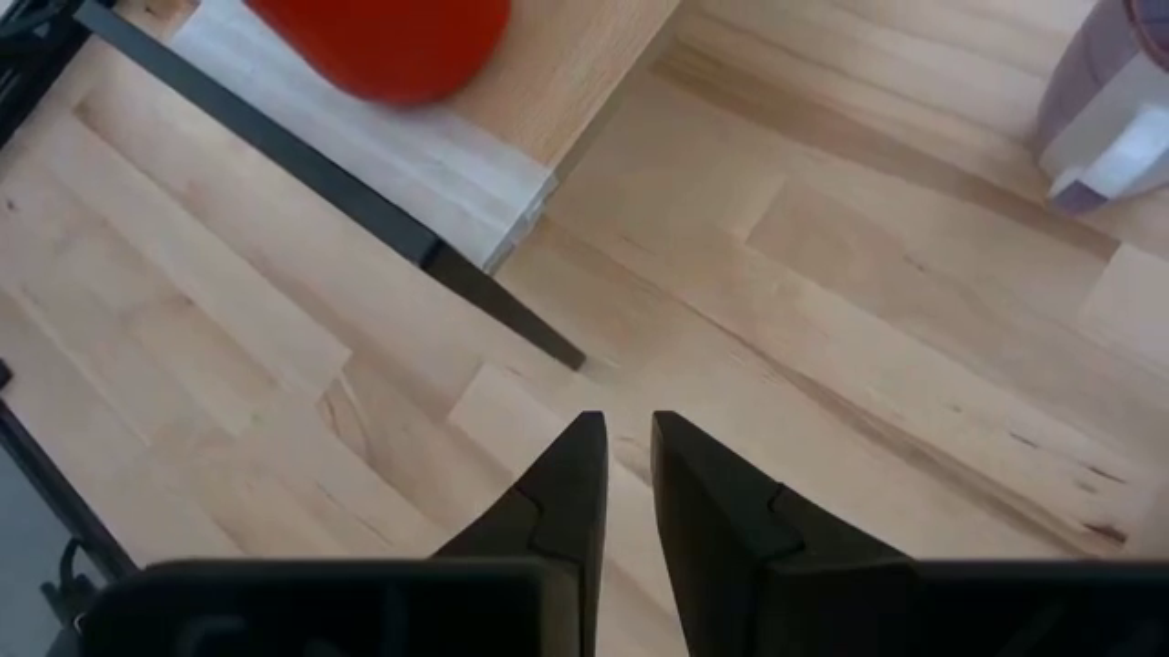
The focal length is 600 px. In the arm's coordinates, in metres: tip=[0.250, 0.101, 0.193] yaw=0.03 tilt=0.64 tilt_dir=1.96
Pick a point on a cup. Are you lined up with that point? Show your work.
Cup: at (1102, 137)
Spot straight below the gripper: (704, 458)
Error right in the picture ~ 0.163 m
Error up in the picture ~ 0.120 m
Picture right, in the arm's axes = (cos(yaw), sin(yaw)) = (cos(0.03), sin(0.03)) = (1.000, 0.030)
Picture up, in the arm's axes = (-sin(yaw), cos(yaw)) = (-0.030, 1.000)
Move = error right * picture right + error up * picture up = 0.163 * (1.000, 0.030) + 0.120 * (-0.030, 1.000) = (0.159, 0.125) m
Goal = tip + move = (0.250, 0.101) + (0.159, 0.125) = (0.409, 0.226) m
Distance to move = sqrt(0.159**2 + 0.125**2) = 0.202 m
Lined up (within 0.02 m)? 0.202 >= 0.02, so no
